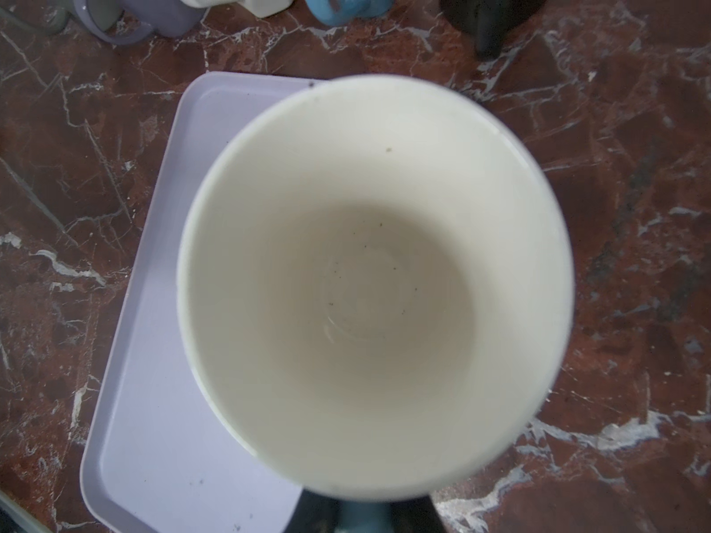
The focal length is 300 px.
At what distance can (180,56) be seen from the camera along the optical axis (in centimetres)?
30.9

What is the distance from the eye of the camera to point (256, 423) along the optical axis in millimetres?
64

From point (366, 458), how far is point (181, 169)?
308 mm

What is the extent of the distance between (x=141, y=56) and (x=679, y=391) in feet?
1.716

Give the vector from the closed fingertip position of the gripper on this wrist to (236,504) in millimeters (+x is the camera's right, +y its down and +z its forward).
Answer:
(-94, 126, 144)

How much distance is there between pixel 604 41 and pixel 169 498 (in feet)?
1.519

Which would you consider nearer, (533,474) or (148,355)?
(533,474)

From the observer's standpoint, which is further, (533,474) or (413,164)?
(533,474)

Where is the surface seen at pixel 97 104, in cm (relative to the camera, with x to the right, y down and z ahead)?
(-28.5, -16.9, 33.8)

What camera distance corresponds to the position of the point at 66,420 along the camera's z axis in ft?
0.996

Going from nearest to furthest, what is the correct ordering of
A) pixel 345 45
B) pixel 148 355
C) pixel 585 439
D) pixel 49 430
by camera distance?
pixel 585 439 < pixel 345 45 < pixel 148 355 < pixel 49 430

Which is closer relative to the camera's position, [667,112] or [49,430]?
[667,112]

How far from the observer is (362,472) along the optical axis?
0.202 ft

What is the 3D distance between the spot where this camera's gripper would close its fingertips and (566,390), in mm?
162

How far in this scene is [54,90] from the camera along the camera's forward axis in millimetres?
363

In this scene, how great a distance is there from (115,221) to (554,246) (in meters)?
0.384

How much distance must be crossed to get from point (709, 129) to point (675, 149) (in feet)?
0.064

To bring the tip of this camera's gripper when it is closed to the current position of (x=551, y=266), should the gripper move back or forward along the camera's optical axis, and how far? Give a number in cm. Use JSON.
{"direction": "back", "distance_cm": 3.4}

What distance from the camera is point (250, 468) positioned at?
237 millimetres

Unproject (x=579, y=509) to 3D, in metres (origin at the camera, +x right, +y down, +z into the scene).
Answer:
(0.135, 0.137, 0.177)

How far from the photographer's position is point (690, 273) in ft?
0.569

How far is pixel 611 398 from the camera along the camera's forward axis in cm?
17.8

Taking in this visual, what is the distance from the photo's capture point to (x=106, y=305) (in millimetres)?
304

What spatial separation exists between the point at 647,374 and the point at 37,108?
0.637 meters

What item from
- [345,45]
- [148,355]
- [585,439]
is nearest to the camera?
[585,439]

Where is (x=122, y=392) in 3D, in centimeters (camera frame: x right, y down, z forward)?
(-21.7, 11.0, 28.2)

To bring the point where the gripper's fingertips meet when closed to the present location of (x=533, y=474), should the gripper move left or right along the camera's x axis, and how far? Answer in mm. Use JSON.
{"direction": "right", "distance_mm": 112}
